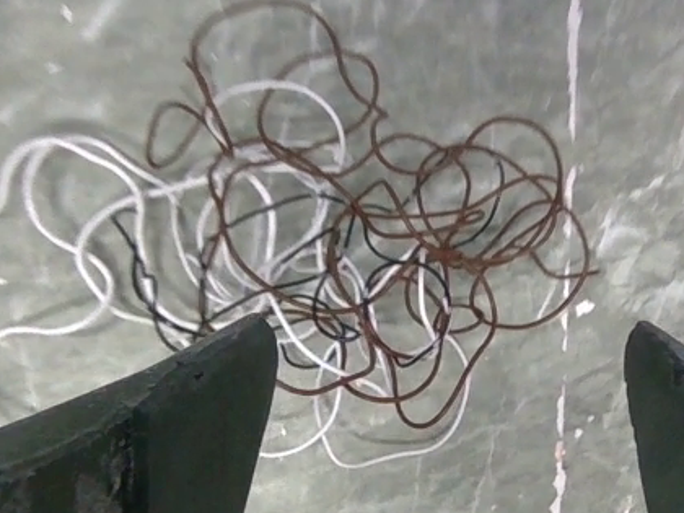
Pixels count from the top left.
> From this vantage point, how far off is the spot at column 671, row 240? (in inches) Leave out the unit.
11.9
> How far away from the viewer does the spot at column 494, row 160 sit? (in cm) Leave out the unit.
29.4
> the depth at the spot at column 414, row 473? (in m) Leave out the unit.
0.316
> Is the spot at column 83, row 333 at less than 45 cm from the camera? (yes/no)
Yes
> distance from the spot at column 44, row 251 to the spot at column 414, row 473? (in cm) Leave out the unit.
17.7
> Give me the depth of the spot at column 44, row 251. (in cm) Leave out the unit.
29.6
